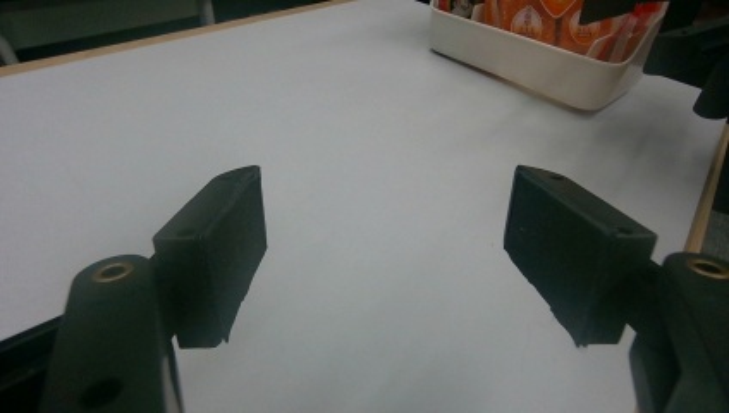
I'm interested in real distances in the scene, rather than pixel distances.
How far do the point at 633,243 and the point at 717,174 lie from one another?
0.345 metres

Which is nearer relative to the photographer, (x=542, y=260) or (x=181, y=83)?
(x=542, y=260)

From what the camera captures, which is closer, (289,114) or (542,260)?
(542,260)

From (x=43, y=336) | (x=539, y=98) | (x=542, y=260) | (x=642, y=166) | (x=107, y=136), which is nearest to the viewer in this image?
(x=43, y=336)

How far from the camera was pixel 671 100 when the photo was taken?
417mm

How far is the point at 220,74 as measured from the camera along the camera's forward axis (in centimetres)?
37.0

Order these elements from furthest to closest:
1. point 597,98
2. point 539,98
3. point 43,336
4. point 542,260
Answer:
point 539,98 > point 597,98 > point 542,260 > point 43,336

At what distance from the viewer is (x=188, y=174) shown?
25.4 centimetres

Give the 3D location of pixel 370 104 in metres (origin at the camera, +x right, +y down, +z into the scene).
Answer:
(0.005, -0.097, 0.351)

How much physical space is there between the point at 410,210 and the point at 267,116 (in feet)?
0.514

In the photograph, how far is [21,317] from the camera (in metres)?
0.171

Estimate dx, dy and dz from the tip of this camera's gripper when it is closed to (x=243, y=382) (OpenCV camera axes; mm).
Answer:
(-57, 80, 51)

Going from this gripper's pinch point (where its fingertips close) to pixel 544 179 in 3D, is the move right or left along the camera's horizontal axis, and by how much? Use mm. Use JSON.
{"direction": "right", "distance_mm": 41}

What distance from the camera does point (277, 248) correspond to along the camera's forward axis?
0.214m

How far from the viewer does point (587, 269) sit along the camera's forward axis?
0.259 ft

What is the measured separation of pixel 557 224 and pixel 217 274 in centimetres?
7.7

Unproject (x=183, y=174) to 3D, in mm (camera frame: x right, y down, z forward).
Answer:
(-124, -22, 254)

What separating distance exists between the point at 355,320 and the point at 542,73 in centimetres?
32.1

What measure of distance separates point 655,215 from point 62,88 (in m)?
0.492

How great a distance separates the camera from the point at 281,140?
0.296 m

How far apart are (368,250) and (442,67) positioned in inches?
11.57

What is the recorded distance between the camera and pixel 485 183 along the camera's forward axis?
0.277m

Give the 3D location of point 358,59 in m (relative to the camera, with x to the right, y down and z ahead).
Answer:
(-0.007, -0.171, 0.431)

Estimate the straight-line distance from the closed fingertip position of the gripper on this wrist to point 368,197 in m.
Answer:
0.146

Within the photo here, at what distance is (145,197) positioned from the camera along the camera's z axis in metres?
0.235

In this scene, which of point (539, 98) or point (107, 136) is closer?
point (107, 136)

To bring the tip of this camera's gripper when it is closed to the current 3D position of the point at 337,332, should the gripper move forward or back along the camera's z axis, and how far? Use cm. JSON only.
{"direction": "forward", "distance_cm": 7.2}
